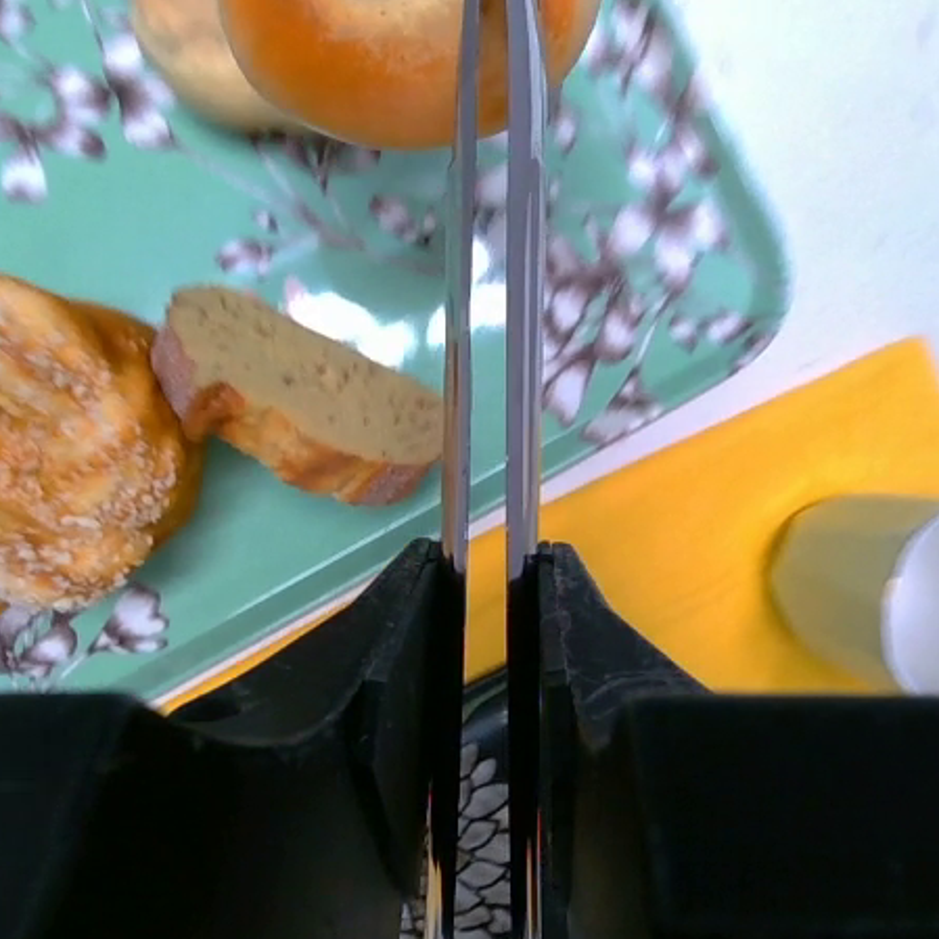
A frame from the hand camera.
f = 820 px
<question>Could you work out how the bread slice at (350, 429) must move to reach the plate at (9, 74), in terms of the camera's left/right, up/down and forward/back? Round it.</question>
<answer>0.15 meters left; 0.14 meters up; 0.05 meters forward</answer>
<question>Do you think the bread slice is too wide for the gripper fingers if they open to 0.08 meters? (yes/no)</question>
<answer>no</answer>
